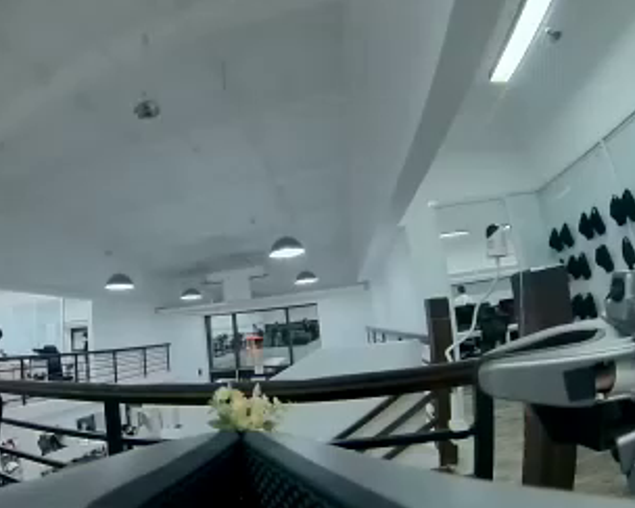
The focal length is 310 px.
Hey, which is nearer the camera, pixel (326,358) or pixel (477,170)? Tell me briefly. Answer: Pixel (326,358), by the look of it.
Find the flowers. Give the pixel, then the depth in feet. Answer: (243,410), 2.2 ft
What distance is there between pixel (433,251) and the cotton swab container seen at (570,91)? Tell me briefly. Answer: I can't find the cotton swab container in this picture.
